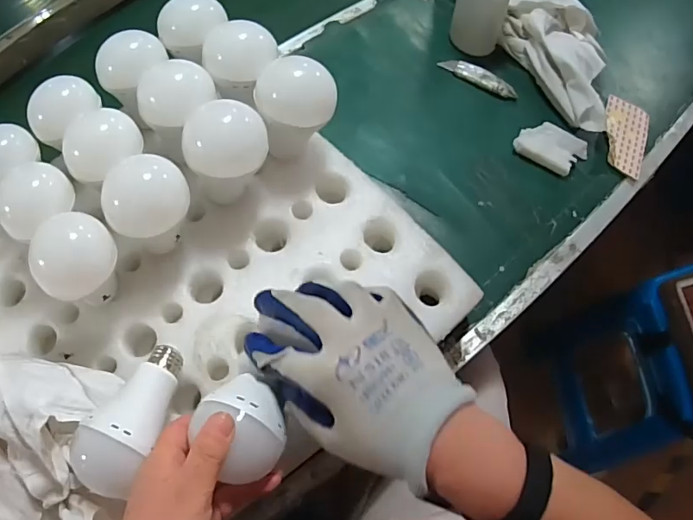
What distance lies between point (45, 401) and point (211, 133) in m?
0.23

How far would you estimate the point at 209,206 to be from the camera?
44.6 centimetres

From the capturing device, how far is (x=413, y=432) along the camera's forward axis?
28.2 cm

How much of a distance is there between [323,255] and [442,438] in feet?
0.65

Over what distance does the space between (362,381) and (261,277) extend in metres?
0.17

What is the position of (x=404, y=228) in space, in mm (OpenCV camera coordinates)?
(50, -28, 452)

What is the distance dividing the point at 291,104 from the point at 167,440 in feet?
0.89

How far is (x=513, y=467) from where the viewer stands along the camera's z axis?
286 millimetres

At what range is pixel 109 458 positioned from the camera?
0.31 m

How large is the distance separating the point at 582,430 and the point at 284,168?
928 mm

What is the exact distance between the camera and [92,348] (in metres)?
0.39

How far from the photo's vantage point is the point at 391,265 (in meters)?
0.44

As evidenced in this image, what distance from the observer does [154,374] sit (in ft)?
1.17

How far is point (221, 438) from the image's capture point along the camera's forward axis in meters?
0.30

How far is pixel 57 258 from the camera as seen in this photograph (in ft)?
1.09

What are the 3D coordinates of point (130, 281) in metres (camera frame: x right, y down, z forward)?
(-0.180, 0.015, 0.419)

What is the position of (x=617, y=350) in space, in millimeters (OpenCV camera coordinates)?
(608, 163, 1053)
